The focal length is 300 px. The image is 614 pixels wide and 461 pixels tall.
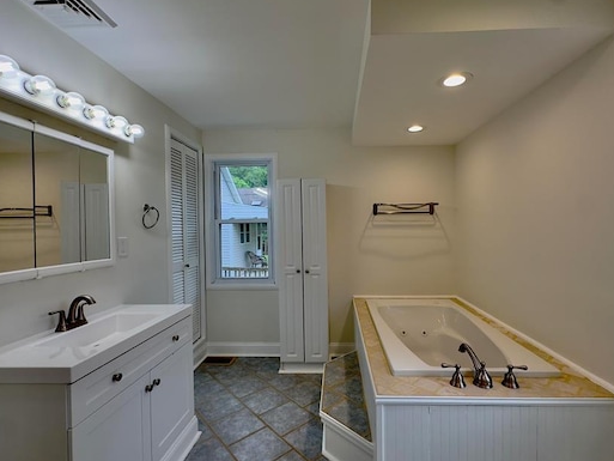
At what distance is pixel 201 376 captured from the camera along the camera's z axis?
2.80 m

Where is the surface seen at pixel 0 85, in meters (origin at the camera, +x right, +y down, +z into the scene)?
(-1.21, -0.58, 1.28)

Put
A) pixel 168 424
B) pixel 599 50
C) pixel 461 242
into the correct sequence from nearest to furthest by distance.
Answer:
pixel 599 50, pixel 168 424, pixel 461 242

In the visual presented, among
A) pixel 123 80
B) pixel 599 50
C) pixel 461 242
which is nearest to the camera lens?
pixel 599 50

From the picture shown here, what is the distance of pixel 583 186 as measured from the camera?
1.35m

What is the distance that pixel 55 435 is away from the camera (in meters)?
1.12

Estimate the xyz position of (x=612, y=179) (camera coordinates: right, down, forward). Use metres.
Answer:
(1.32, -0.22, 1.19)

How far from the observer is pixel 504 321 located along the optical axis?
2.08 m

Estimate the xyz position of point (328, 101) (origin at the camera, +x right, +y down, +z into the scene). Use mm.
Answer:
(196, -1084, 2495)

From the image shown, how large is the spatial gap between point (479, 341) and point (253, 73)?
246 centimetres

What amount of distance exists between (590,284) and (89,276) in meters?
2.61

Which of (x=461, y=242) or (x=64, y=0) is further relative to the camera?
(x=461, y=242)

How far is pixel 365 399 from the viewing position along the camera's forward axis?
6.33 ft

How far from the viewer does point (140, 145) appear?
227 cm

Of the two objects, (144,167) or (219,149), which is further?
(219,149)

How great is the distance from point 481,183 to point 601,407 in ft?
5.54

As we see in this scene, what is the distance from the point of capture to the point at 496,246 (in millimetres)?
2169

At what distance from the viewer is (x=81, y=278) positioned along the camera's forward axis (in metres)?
1.73

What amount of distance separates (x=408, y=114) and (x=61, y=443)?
8.18 feet

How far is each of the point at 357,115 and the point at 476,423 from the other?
1.98 meters

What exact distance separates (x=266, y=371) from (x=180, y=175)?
201 centimetres

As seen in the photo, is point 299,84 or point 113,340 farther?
point 299,84

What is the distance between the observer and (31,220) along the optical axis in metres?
1.48
